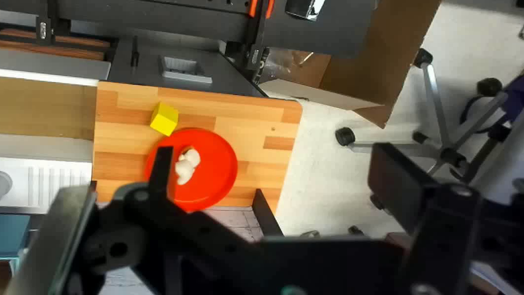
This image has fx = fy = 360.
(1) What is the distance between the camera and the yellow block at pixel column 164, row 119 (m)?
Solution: Roughly 0.635 m.
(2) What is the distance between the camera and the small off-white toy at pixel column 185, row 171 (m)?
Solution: Roughly 0.679 m.
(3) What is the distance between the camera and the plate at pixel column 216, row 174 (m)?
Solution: Roughly 0.734 m.
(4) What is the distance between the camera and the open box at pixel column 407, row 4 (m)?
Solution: Roughly 0.991 m.
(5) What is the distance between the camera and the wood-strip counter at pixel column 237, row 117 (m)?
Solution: Roughly 0.703 m.
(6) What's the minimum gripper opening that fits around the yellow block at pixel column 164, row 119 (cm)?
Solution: I'd say 4.8 cm.
